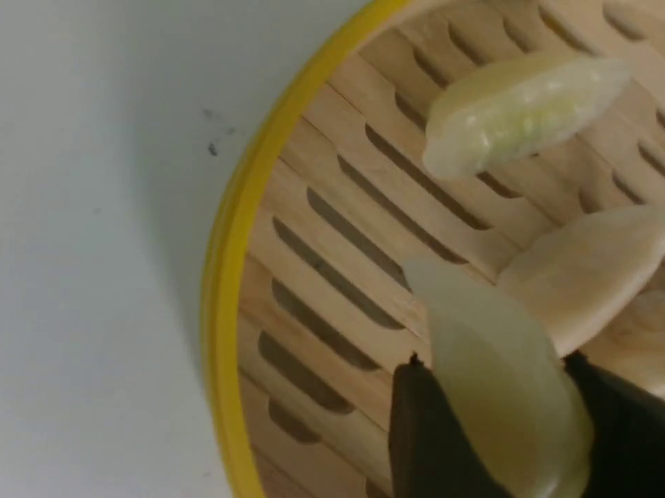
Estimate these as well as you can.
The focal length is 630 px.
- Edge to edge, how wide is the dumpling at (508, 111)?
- approximately 28 mm
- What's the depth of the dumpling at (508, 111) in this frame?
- approximately 173 mm
